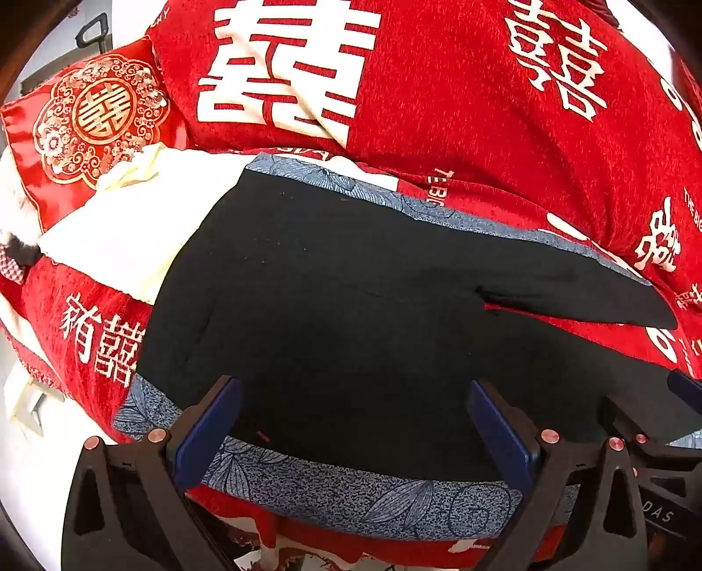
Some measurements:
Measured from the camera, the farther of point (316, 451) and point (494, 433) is point (316, 451).
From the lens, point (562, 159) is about 12.2 in away.
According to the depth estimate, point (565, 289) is 9.8 in from the camera.
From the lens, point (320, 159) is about 16.4 in away.
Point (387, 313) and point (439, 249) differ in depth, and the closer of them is point (387, 313).
